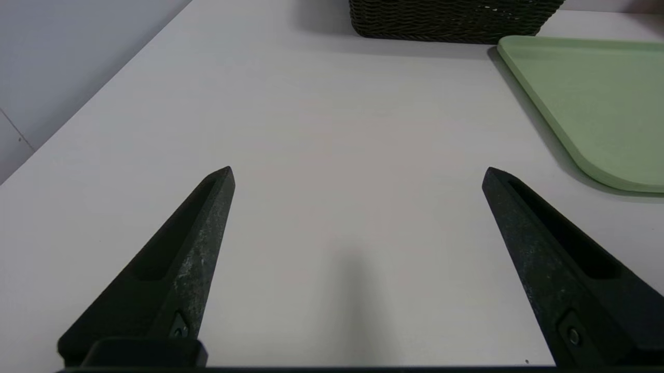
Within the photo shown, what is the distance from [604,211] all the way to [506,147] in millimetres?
80

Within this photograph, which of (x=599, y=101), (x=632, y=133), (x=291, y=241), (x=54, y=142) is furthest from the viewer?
(x=599, y=101)

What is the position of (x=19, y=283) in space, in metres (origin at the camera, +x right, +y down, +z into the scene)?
(-0.172, 0.056, 0.185)

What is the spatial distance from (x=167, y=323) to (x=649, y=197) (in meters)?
0.319

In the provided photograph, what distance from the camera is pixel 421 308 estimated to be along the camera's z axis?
7.12 inches

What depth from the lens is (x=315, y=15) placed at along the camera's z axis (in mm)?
459

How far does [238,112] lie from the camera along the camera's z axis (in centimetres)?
29.9

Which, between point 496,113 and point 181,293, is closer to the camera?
point 181,293

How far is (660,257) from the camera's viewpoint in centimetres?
20.7

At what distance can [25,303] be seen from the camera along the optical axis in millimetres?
177

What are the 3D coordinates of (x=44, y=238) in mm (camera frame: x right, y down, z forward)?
(-176, 34, 205)

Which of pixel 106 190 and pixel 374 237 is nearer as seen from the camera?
pixel 374 237

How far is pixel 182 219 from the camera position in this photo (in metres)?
0.091

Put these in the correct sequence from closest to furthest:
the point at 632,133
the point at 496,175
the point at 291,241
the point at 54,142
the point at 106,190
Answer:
the point at 496,175 < the point at 291,241 < the point at 106,190 < the point at 54,142 < the point at 632,133

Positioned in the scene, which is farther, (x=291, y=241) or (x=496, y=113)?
(x=496, y=113)

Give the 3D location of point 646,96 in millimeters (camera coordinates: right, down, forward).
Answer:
(323, -89, 337)

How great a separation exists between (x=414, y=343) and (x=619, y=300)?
11.7cm

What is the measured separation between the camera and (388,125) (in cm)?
29.1

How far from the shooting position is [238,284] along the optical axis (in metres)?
0.188

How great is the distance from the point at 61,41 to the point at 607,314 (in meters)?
0.403

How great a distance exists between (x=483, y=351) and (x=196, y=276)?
15.1 centimetres

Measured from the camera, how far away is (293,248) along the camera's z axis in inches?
8.05

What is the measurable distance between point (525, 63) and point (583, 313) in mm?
385
